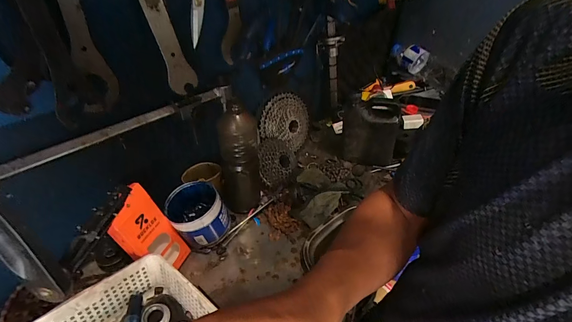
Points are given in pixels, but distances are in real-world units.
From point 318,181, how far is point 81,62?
1.626 feet

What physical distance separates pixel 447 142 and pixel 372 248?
0.128 meters

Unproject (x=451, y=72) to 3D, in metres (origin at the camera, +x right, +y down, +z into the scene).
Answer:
(0.515, -0.274, 0.916)

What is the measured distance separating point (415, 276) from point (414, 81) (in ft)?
2.618

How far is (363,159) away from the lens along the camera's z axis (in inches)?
29.86

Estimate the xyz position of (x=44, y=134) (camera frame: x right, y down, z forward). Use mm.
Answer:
(-336, -36, 409)

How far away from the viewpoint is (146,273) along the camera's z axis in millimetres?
506

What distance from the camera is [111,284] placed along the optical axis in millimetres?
462

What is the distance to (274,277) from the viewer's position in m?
0.553

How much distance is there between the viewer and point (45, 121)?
405 mm

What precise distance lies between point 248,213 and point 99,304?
0.998ft

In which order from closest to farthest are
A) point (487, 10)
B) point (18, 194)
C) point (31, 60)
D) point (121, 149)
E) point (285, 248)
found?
point (31, 60)
point (18, 194)
point (121, 149)
point (285, 248)
point (487, 10)

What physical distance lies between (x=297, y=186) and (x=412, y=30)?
657mm

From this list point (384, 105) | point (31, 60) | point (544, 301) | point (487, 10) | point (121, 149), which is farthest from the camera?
point (487, 10)

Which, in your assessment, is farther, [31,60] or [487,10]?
[487,10]

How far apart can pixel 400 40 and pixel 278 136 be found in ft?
1.778

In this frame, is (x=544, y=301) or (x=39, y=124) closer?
(x=544, y=301)

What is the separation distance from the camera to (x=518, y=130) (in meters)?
0.213

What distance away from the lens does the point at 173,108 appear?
1.757ft

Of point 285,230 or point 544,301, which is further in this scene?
point 285,230

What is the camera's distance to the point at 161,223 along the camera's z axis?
1.739 ft

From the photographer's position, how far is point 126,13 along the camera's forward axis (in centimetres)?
47.1

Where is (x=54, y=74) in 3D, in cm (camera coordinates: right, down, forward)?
(-31.1, -11.6, 39.6)
